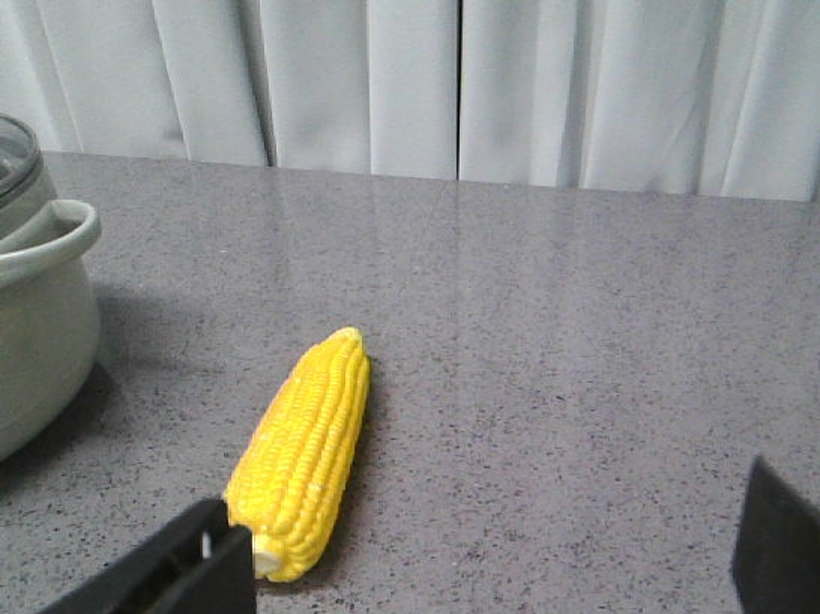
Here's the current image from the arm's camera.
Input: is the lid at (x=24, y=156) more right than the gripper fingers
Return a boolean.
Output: False
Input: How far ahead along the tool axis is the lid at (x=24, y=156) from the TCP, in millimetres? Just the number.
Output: 303
